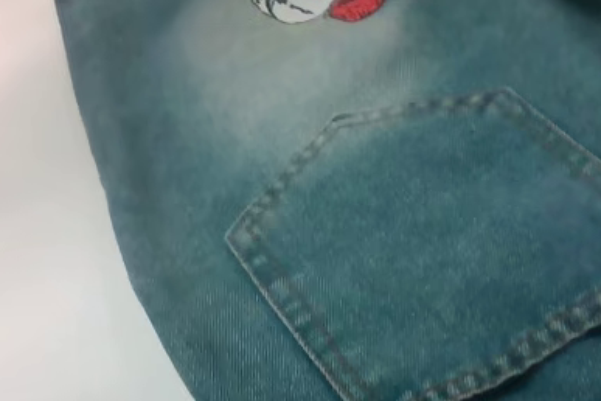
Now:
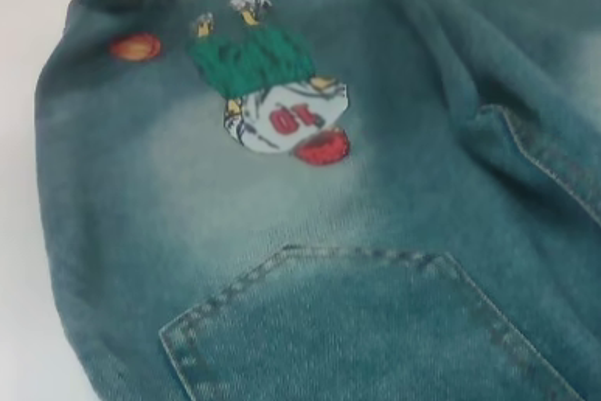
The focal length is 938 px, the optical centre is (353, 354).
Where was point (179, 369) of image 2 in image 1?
[251, 271]
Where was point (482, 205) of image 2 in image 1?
[540, 28]
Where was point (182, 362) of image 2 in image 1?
[253, 263]
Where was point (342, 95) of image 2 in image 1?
out of view
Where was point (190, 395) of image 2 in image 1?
[266, 298]
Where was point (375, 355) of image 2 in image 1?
[447, 213]
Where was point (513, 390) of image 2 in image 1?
out of view
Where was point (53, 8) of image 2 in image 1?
out of view
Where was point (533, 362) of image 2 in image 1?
out of view
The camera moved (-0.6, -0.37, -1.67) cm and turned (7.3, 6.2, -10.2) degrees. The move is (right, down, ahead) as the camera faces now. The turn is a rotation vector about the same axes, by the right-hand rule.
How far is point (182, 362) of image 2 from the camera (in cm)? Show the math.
In image 1: (253, 263)
Lens distortion: small
Without the rotation = (253, 263) rotated by (-7.3, -6.2, 10.2) degrees = (157, 356)
Shift in x = 157 - 182 = -25 px
Pixels from centre = 157 - 353 = -196 px
Depth = (focal length * move right - pixels from centre * move ahead) / shift = (938 * (-0.6) - (-196) * (-1.67)) / (-25) = (-562.8 - 327.32) / (-25) = -890.12 / (-25) = 35.6 cm
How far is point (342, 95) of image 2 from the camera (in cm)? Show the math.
In image 1: out of view, so can't triangulate
Depth by eye ≈ 47.2 cm
